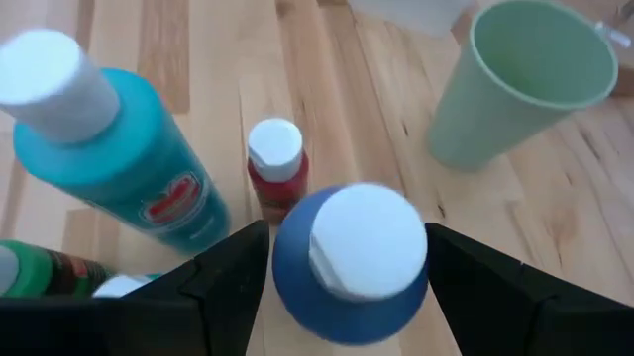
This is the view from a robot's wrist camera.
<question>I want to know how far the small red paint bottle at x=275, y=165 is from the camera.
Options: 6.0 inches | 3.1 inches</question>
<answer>6.0 inches</answer>
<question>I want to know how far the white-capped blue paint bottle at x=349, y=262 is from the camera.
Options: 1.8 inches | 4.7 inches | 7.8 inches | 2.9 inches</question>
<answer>2.9 inches</answer>
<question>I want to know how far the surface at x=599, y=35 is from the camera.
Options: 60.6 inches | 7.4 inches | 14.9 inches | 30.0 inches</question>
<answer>7.4 inches</answer>
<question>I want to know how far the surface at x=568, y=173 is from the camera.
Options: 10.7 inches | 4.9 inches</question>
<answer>10.7 inches</answer>
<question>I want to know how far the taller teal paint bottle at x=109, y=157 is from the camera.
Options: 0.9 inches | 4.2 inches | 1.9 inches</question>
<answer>4.2 inches</answer>
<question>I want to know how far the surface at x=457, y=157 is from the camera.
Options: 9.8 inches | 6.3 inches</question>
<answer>9.8 inches</answer>
